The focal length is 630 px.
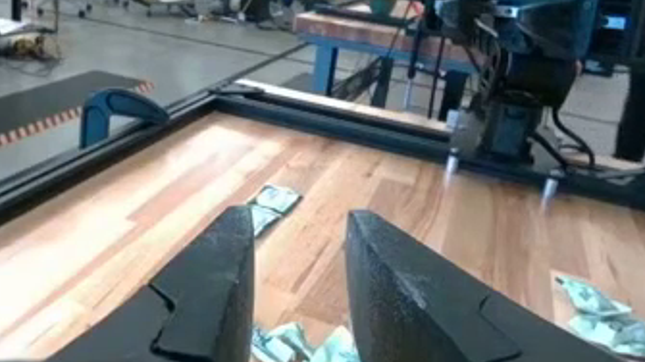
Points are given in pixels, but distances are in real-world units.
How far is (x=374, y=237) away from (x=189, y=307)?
0.036 meters

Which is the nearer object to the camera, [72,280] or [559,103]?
[72,280]

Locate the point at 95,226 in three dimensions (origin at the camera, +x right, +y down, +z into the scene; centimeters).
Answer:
(-18.4, 3.7, 49.1)

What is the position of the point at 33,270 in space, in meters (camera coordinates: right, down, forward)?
(-0.202, 0.063, 0.421)

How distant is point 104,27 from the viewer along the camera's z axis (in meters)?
4.560

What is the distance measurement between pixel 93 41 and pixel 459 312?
4522 millimetres

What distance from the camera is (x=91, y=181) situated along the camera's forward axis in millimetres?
565

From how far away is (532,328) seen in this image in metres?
0.071

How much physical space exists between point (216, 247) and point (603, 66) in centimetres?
53.9

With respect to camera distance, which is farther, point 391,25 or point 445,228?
point 391,25

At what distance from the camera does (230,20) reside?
514.2 cm

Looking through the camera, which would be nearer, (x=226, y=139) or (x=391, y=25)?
(x=226, y=139)

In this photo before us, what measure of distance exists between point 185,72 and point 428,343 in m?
3.785

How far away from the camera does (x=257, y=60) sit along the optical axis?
4252mm

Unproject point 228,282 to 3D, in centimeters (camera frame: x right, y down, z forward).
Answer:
(-1.2, 1.2, 7.7)

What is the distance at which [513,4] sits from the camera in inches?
22.73

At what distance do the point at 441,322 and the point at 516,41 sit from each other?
57.4cm

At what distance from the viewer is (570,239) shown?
616 mm

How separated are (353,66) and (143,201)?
178.7cm

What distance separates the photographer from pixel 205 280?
0.255 feet

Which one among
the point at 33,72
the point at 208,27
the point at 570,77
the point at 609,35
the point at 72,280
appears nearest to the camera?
the point at 72,280

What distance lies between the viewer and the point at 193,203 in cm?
55.7

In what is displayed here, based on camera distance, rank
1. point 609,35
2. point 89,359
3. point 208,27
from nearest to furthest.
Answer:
1. point 89,359
2. point 609,35
3. point 208,27
